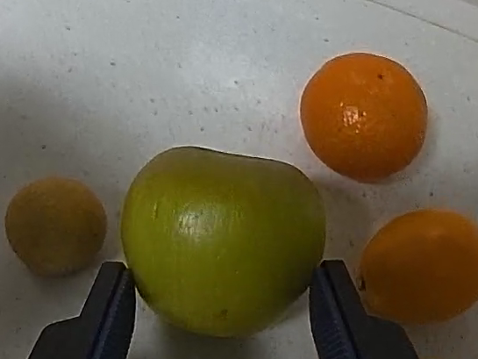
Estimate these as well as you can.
To set a sponge in the same half of the image as the yellow fruit at (x=55, y=221), should the robot put it in the right or left half? Return JSON. Answer: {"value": "left"}
Which would be the incorrect pick if the instruction was 'take the one on the right in this view', the yellow fruit at (x=55, y=221) or the green apple at (x=221, y=233)? Return JSON. Answer: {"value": "the yellow fruit"}
Looking from the camera, on which side of the green apple at (x=221, y=233) would you fail to find the orange at (x=362, y=106), right or left? Return JSON. Answer: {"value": "left"}
Turning the photo upside down by spinning it 180 degrees, on which side would the orange at (x=362, y=106) appear, right or left? Return JSON. Answer: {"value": "left"}
